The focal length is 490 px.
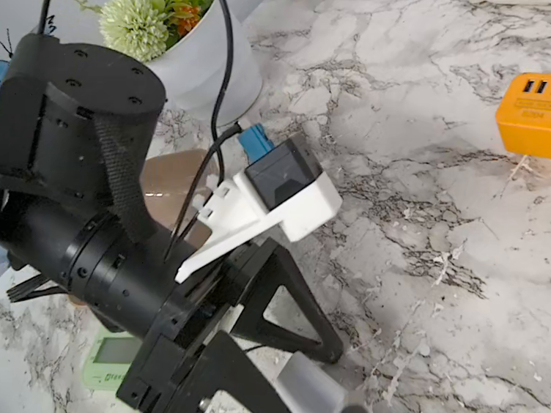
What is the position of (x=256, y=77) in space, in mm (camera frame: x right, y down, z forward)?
(-19, -144, 588)

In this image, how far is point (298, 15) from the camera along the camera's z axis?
0.655 m

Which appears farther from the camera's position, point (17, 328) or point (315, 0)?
point (315, 0)

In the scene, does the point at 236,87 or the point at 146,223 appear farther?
the point at 236,87

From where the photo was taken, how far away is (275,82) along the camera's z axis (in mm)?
591

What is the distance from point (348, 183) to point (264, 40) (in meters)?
0.315

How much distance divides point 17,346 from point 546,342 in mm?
528

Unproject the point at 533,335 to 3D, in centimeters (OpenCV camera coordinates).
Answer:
(15.3, 7.1, 27.7)

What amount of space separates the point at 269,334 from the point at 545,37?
32.5 centimetres

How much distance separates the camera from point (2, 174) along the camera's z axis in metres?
0.240

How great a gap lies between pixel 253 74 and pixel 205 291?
0.377 meters

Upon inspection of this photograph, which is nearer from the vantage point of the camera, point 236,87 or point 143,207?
point 143,207

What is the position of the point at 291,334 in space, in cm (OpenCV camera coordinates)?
(1.2, 7.6, 32.4)

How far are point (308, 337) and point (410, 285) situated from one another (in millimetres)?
79

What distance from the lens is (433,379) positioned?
0.298 meters

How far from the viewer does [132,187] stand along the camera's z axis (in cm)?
24.5

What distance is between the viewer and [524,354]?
0.274 m

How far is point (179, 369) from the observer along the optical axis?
9.36 inches

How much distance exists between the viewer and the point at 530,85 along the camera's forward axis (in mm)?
338

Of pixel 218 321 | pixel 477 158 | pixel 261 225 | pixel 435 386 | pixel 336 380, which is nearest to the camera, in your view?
pixel 261 225

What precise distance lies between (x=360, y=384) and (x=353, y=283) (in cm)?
7.1

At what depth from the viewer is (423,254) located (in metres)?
0.348

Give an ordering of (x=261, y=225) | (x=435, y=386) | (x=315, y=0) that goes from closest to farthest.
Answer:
(x=261, y=225) < (x=435, y=386) < (x=315, y=0)
